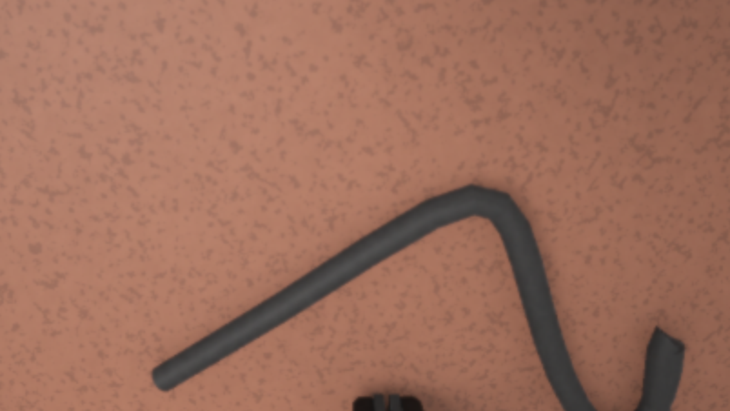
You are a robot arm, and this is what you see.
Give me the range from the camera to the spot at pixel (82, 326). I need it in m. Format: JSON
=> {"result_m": 0.094}
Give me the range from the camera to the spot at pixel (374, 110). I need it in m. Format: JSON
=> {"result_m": 0.084}
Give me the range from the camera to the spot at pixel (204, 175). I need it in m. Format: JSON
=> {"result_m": 0.086}
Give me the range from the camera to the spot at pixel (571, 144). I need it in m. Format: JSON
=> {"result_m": 0.088}
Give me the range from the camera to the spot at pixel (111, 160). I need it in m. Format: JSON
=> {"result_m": 0.084}
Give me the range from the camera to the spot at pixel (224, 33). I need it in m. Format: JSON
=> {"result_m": 0.079}
